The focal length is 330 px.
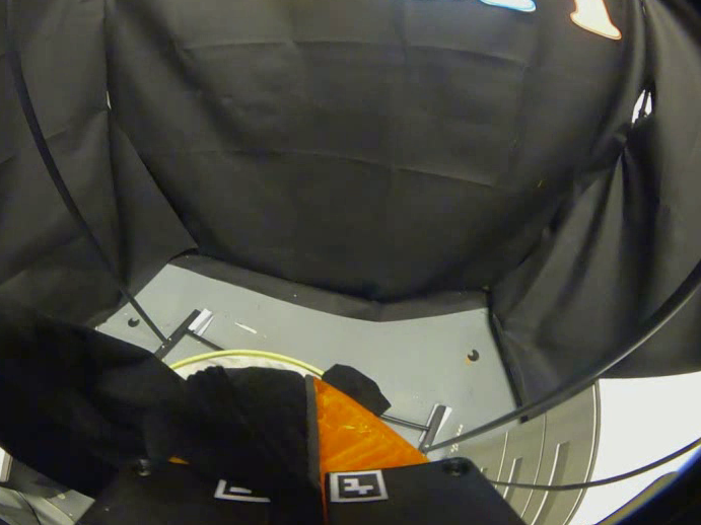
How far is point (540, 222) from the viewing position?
92.3 cm

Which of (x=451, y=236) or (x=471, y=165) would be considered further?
(x=451, y=236)

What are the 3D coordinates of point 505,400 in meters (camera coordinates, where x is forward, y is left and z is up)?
(0.887, -0.520, -0.507)

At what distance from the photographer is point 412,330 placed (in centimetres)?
105.2

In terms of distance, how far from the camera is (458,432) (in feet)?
2.582

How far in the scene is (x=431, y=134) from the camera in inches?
28.20

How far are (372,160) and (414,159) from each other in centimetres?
10.5

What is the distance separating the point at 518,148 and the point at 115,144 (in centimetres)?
112.1

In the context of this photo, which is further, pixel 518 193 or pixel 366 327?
pixel 366 327

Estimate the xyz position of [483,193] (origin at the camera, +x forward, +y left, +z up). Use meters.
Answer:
(0.839, -0.377, 0.211)

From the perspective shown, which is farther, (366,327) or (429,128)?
(366,327)

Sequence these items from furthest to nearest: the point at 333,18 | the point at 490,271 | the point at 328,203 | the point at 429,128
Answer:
the point at 490,271, the point at 328,203, the point at 429,128, the point at 333,18

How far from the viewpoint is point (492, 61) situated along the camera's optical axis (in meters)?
0.568

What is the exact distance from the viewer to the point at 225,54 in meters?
0.564

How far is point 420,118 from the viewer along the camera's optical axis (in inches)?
27.04

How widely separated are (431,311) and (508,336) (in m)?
0.310

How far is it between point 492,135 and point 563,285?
56.8 cm

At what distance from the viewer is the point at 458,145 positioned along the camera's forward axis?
0.735m

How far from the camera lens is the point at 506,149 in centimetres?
73.9

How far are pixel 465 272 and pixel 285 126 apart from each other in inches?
30.89

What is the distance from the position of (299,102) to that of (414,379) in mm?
909

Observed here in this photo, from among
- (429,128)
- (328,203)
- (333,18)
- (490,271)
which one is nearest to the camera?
(333,18)

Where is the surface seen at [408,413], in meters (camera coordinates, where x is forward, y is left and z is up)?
(0.825, -0.178, -0.481)
